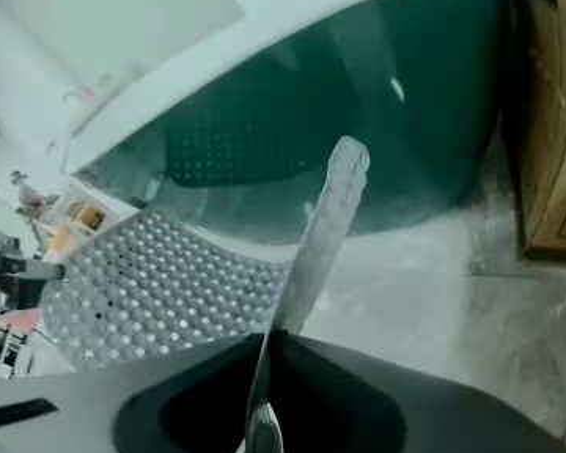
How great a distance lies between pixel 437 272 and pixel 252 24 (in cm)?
88.7

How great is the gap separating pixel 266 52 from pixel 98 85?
4.655 feet

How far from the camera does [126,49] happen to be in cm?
104.7

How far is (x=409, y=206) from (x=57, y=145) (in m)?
3.337

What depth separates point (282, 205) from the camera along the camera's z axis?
54.3 cm

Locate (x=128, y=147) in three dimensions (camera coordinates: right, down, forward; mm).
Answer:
(-294, -149, 383)

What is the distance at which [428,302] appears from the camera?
1.491 ft

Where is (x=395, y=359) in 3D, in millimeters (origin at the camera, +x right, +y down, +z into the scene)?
(234, 277, 438)

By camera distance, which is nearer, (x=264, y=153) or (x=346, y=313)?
(x=264, y=153)

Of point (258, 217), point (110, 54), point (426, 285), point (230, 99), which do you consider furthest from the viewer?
point (110, 54)

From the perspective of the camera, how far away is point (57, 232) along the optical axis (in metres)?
2.497

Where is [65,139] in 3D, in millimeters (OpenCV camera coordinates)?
(-2413, -945, 1936)

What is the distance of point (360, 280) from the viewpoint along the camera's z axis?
567mm

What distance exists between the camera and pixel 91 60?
1.153 metres

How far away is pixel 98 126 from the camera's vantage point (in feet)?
2.483

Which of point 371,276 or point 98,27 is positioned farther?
point 98,27

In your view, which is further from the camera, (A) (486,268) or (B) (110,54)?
(B) (110,54)

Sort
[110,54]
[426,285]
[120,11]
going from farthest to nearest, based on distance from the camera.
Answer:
[110,54], [120,11], [426,285]

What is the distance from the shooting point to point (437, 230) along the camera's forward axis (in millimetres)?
516

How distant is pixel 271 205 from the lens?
1.790 ft

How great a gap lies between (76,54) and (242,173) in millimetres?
1941

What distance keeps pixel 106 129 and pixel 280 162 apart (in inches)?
31.90

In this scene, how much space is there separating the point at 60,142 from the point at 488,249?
3.478 m
